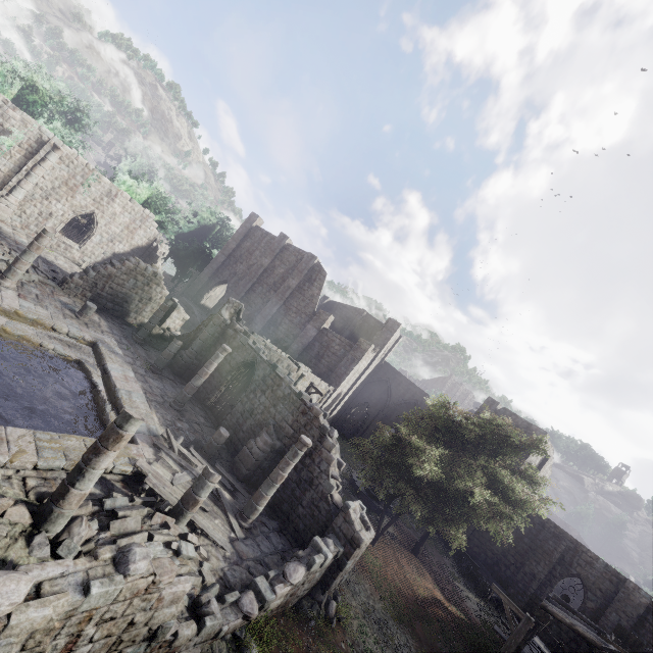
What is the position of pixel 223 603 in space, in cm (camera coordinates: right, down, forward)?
(-272, 734, 866)

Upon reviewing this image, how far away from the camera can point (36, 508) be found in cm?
721

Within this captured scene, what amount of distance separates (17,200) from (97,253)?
600 centimetres

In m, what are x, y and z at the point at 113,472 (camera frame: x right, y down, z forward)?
(-6.55, 4.51, 10.05)

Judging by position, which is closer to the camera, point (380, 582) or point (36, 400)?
point (36, 400)

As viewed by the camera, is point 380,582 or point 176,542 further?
point 380,582

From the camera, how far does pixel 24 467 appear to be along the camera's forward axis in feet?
27.2

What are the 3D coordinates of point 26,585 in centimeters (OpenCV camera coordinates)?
(-376, 323, 408)

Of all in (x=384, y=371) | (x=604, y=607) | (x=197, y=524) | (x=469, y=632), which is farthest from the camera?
(x=384, y=371)

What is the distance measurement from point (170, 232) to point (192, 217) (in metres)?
3.44

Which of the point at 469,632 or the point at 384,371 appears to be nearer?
the point at 469,632

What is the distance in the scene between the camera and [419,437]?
65.6ft

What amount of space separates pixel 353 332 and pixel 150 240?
2375 cm

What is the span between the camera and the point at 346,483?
25562 mm

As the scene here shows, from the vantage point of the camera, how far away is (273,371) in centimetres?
1802

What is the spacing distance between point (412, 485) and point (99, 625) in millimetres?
16678

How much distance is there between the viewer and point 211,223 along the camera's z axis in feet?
153

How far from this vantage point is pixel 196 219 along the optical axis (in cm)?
4494

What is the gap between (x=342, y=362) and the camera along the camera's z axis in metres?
29.8

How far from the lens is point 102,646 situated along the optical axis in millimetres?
5441

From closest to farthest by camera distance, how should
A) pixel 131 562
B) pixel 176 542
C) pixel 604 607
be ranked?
pixel 131 562, pixel 176 542, pixel 604 607

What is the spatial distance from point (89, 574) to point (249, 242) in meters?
34.9

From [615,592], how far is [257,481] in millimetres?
26335
